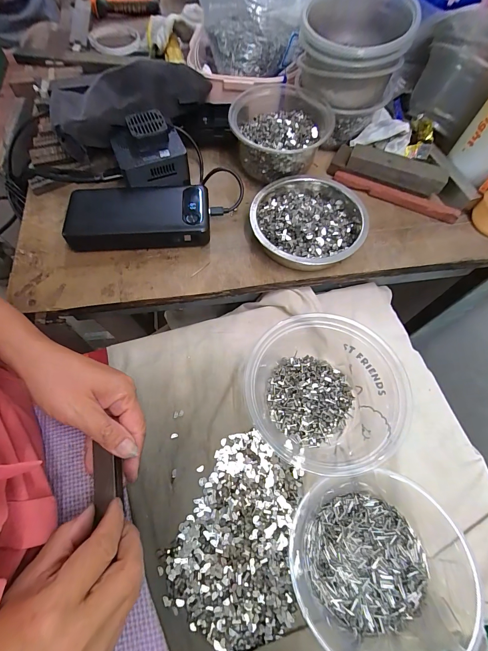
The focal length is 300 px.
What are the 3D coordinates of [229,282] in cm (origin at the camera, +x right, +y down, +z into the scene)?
(-1.7, -4.4, 32.3)

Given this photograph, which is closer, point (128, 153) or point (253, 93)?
point (128, 153)

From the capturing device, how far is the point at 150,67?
371 millimetres

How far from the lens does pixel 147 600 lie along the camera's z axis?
0.214 metres

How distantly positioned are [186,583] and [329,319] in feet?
0.808

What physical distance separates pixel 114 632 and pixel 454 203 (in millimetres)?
505

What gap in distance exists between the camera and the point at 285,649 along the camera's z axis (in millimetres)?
197

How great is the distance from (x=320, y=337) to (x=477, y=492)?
0.646ft

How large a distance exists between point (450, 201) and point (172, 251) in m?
0.331

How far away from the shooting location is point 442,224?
1.221ft

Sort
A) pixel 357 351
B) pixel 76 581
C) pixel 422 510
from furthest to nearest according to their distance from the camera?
pixel 357 351 > pixel 422 510 > pixel 76 581

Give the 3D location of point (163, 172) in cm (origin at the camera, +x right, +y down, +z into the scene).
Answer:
(-9.5, -17.6, 35.7)

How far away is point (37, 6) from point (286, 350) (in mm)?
1213

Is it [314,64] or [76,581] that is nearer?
[76,581]

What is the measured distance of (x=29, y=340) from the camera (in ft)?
0.729

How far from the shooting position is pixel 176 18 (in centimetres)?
47.3

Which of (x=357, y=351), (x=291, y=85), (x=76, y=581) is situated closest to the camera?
(x=76, y=581)

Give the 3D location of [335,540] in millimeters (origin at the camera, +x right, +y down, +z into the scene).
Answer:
(72, 172, 232)

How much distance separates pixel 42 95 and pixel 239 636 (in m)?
0.651

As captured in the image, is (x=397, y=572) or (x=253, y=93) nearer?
(x=397, y=572)

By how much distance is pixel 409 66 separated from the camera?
0.415 metres

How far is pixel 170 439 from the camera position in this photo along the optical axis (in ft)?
0.880

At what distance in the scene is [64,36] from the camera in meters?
0.513
